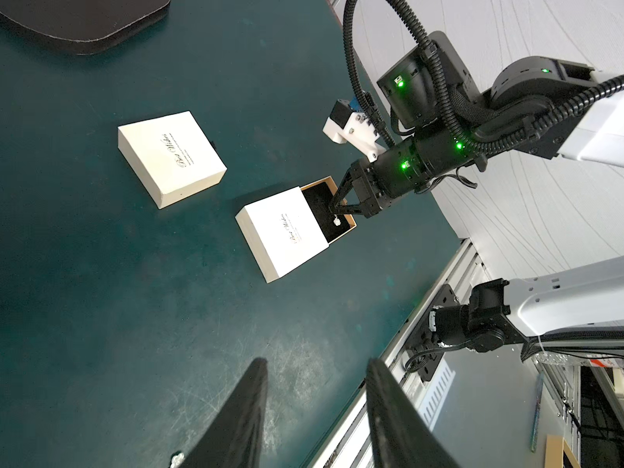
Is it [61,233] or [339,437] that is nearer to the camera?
[61,233]

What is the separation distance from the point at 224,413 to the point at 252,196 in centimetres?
31.0

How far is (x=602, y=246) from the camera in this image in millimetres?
510

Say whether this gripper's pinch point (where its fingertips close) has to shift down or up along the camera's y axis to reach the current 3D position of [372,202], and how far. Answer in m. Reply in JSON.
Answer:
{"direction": "up", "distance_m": 0.083}

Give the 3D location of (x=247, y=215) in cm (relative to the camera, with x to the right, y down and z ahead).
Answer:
(-7.5, -2.1, 31.2)

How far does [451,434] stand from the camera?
1.407 feet

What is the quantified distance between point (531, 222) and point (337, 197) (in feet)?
1.646

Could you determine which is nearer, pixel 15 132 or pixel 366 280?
pixel 15 132

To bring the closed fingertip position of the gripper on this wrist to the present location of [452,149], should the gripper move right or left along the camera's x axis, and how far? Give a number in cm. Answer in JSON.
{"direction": "right", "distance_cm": 13.4}

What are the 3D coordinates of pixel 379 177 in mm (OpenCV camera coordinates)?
(81, -63, 309)

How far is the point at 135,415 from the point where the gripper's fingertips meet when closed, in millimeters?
228

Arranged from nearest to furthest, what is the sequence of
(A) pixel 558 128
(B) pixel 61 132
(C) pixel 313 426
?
(A) pixel 558 128
(B) pixel 61 132
(C) pixel 313 426

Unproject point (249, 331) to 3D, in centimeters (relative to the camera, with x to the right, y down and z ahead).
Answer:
(-7.1, 10.4, 30.6)

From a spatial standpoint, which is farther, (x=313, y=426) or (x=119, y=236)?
(x=313, y=426)

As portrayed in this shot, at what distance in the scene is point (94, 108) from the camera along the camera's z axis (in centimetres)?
28.5

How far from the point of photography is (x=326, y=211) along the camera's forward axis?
0.402 meters

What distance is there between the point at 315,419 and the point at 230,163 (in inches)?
12.62

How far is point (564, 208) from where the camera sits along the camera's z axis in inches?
20.76

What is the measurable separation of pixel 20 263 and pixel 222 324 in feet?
0.564

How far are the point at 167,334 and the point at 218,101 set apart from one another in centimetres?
29.4

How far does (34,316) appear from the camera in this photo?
218 mm

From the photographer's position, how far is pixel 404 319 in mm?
455

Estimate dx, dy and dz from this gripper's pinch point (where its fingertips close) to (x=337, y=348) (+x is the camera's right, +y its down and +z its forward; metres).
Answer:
(0.033, 0.099, 0.267)

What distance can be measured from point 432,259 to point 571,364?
0.591 m

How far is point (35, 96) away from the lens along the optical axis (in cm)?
25.9

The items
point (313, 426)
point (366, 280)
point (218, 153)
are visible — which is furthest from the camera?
point (366, 280)

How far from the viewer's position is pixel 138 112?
1.015 ft
